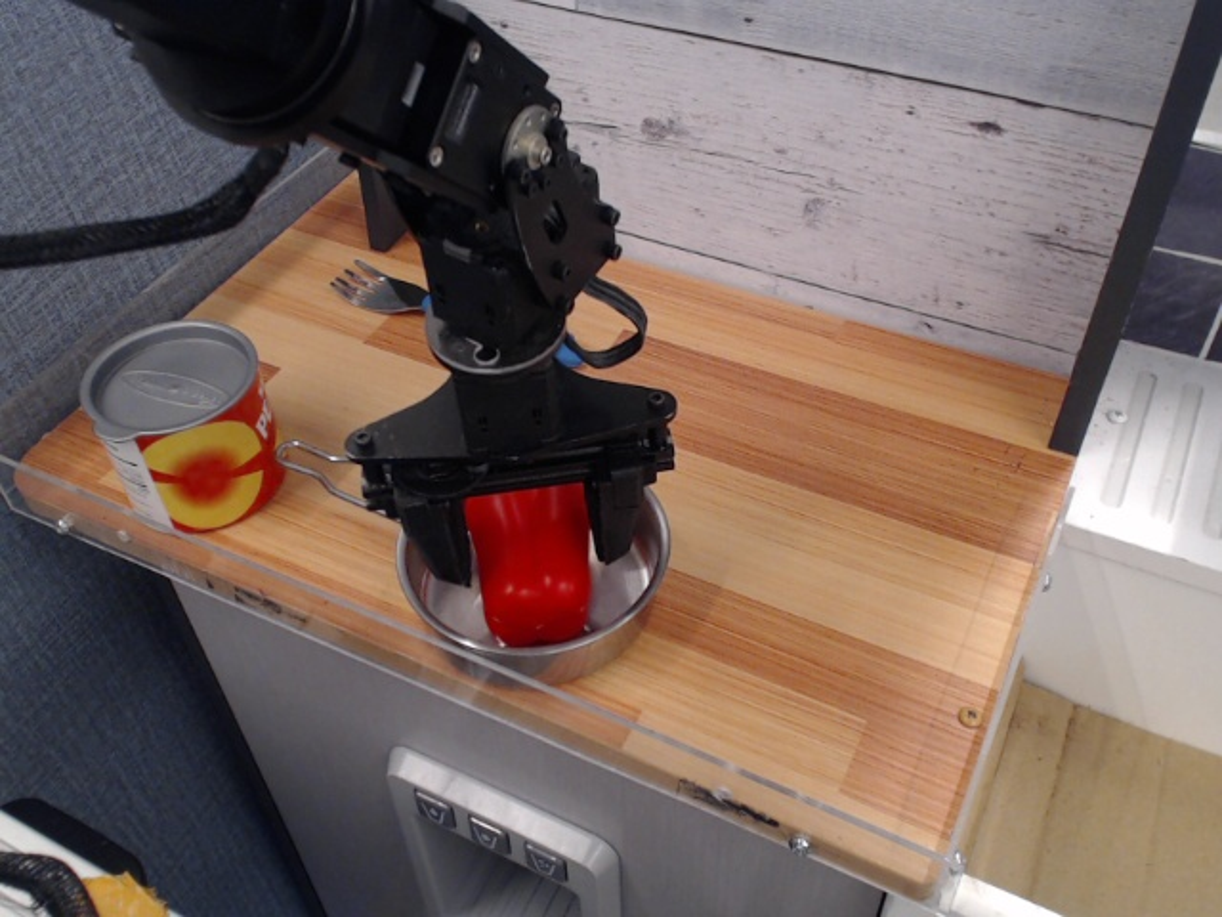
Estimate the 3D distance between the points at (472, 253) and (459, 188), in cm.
4.1
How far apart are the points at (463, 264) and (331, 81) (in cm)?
10.3
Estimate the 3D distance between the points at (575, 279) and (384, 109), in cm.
9.1
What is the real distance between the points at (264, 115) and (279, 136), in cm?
0.6
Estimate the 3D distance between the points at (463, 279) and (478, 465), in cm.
8.6
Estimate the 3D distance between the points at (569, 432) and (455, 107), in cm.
13.6
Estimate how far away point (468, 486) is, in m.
0.37
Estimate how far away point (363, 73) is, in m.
0.20
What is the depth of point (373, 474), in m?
0.37
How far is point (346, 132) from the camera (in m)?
0.23
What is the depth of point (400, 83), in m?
0.23
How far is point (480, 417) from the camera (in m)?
0.34
